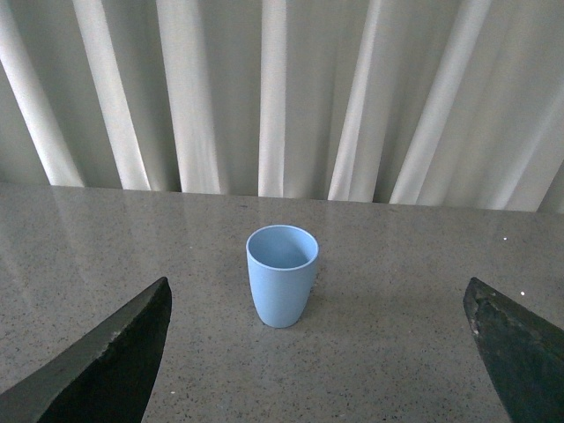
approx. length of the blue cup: 11.9 centimetres
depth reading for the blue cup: 42.8 centimetres
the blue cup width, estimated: 6.9 centimetres
